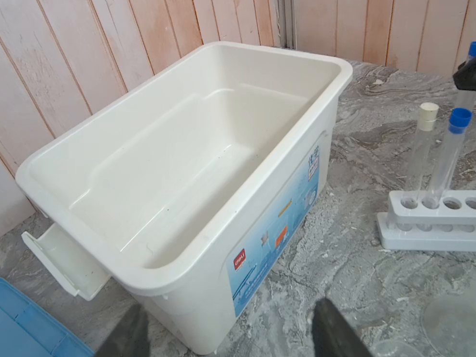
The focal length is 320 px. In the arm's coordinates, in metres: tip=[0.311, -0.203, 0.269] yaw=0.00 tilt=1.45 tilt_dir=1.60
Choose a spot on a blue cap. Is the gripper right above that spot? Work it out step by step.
Blue cap: pixel (458, 122)
Going straight down, the gripper lands: below the picture
Error right in the picture ≈ 0.193 m
Error up in the picture ≈ 0.193 m
Picture right, in the arm's axes = (cos(yaw), sin(yaw)) = (cos(0.00), sin(0.00)) = (1.000, 0.000)
Picture up, in the arm's axes = (-sin(yaw), cos(yaw)) = (0.000, 1.000)
Move = error right × picture right + error up × picture up = 0.193 × (1.000, 0.000) + 0.193 × (0.000, 1.000) = (0.193, 0.193) m
Goal = tip + move = (0.311, -0.203) + (0.193, 0.193) = (0.504, -0.010) m
Length of the move = √(0.193² + 0.193²) = 0.273 m
Lined up (within 0.02 m)? 0.273 ≥ 0.02, so no
